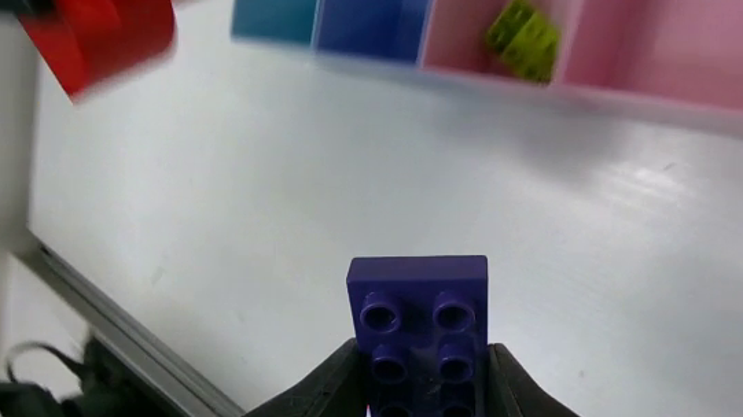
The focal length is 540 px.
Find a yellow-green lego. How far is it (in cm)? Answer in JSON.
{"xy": [525, 40], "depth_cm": 29.3}
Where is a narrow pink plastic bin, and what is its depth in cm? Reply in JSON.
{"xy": [672, 40], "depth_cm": 27.4}
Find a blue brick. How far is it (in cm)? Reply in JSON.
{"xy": [418, 307], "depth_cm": 12.1}
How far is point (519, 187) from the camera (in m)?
0.330
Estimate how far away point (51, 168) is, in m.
0.618
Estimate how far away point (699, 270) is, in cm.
28.4
